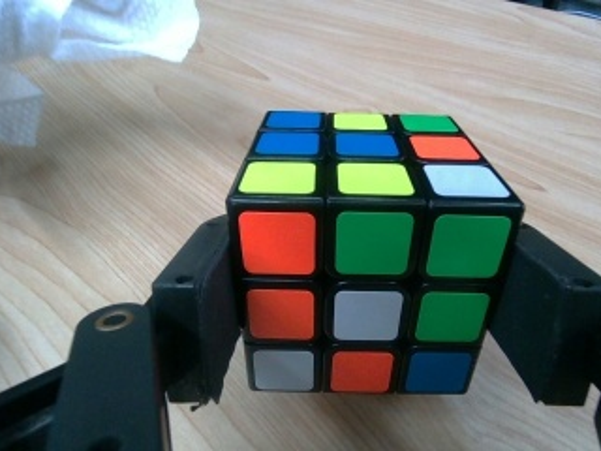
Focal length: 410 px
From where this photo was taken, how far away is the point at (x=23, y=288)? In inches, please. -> 6.8 in
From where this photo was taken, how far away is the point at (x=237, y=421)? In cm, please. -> 12.7 cm
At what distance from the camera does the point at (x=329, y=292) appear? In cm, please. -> 8.2 cm
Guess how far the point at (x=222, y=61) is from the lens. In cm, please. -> 29.0 cm
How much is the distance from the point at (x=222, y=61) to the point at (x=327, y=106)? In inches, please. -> 3.9 in
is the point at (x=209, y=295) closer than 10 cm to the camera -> yes
